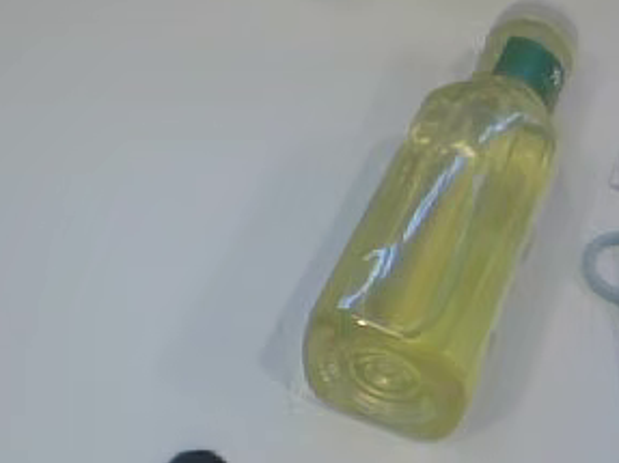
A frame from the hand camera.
How wide do my fingers need to spread to hold the bottle? Reply in plain English. -> The bottle: about 2 inches.
